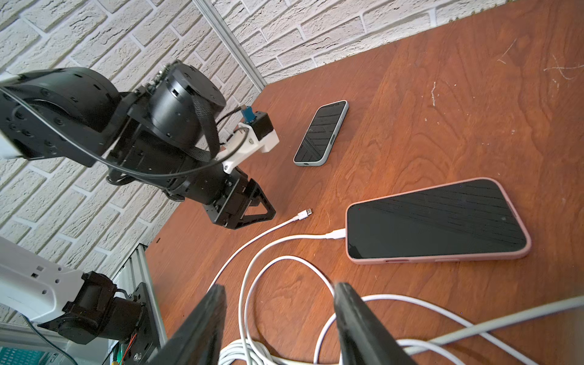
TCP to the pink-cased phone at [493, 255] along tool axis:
6.7 centimeters
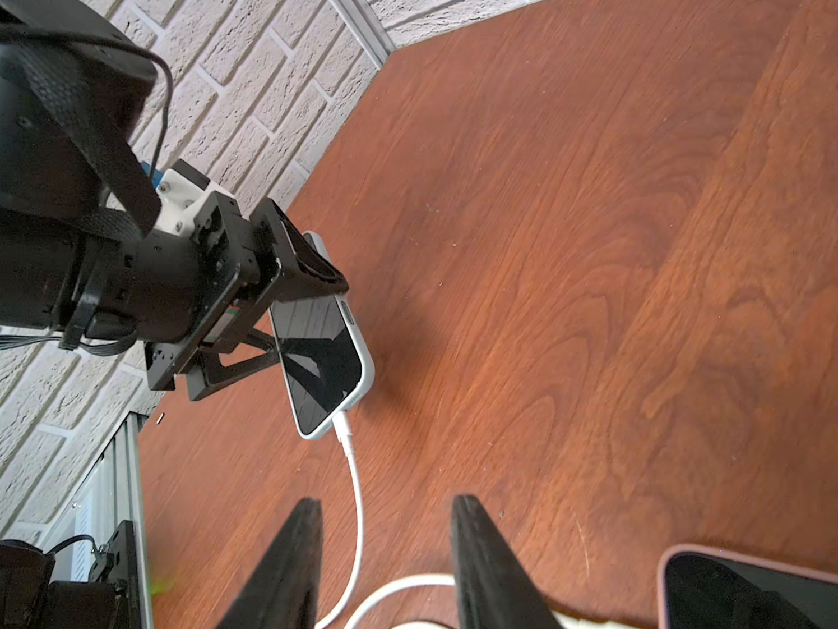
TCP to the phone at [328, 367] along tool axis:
15.6 centimeters
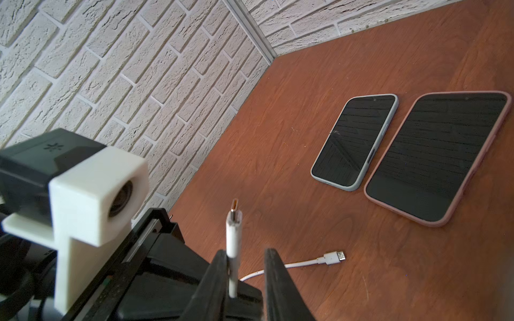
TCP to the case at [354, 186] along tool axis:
13.8 centimeters
